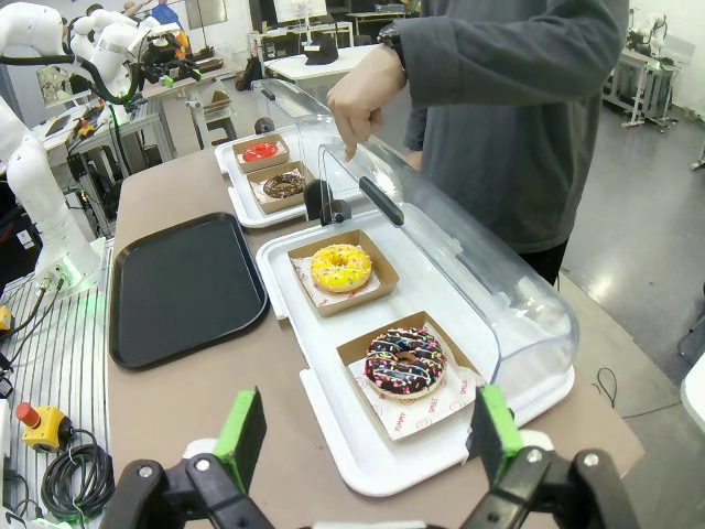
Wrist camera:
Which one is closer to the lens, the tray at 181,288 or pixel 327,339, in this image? Pixel 327,339.
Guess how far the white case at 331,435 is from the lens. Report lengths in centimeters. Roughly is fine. 40 cm.
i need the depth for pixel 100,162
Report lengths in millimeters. 2329 mm.
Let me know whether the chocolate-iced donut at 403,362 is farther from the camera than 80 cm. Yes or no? No.
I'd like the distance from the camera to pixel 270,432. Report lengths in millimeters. 433 mm.
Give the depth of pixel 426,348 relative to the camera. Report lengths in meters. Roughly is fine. 0.45 m.
